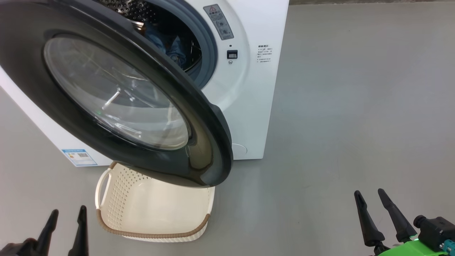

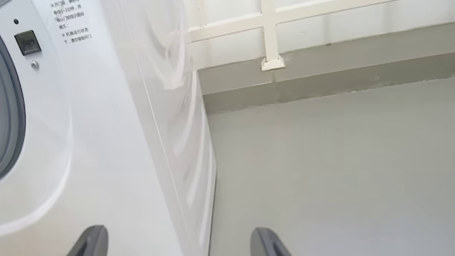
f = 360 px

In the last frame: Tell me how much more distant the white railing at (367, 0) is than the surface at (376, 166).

My estimate is 374 millimeters.

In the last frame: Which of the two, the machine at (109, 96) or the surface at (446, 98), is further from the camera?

The surface at (446, 98) is farther.

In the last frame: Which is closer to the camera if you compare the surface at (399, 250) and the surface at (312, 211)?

That would be the surface at (399, 250).

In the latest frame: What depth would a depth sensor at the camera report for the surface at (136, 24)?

Approximately 416 millimeters.

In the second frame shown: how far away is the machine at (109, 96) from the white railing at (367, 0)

About 1033 millimeters, straight-line.

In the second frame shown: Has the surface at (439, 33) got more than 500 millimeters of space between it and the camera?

Yes

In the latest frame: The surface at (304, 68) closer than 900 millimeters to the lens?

No

